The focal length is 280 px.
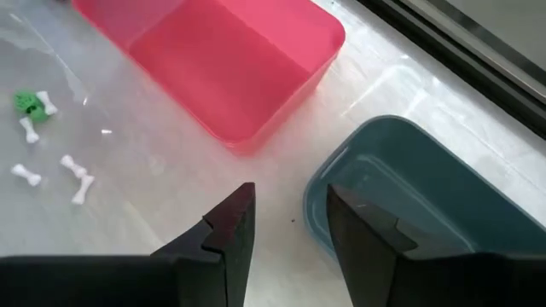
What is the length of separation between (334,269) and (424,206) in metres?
0.090

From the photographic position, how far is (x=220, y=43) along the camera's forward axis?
0.891 feet

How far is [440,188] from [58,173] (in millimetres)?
311

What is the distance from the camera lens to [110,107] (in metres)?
0.253

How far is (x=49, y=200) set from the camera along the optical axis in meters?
0.228

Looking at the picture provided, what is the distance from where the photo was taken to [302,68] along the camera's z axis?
0.264 m

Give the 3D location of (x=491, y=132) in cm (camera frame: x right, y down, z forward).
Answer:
(20.1, -1.8, 25.1)

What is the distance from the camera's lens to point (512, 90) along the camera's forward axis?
251 mm

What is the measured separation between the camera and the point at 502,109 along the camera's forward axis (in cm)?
25.8

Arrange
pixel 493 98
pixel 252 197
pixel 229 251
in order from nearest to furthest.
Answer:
pixel 229 251, pixel 252 197, pixel 493 98

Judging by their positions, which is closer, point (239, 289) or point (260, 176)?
point (239, 289)

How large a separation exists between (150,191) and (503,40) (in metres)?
0.366

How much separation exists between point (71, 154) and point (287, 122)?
192mm

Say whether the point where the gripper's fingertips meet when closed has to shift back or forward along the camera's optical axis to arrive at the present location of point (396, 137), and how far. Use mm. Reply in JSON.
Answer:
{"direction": "forward", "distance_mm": 94}

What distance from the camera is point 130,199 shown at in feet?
0.752

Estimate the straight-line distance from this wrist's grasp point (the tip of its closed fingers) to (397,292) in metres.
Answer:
0.052

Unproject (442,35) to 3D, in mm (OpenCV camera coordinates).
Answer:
(166, -114, 268)

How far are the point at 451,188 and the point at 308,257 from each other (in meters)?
0.119

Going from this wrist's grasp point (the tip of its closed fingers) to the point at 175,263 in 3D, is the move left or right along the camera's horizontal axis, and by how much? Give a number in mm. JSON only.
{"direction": "left", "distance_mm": 23}

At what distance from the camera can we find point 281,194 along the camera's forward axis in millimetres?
233

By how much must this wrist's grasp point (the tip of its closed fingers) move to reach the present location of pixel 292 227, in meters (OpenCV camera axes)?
(0.006, 0.043, 0.116)

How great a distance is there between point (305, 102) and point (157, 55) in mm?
150

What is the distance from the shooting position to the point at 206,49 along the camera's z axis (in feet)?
0.884

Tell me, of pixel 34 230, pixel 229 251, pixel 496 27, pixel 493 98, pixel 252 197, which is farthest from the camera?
pixel 496 27

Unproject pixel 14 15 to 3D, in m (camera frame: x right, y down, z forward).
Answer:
(-0.261, -0.138, 0.280)

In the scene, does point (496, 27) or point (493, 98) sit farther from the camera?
point (496, 27)
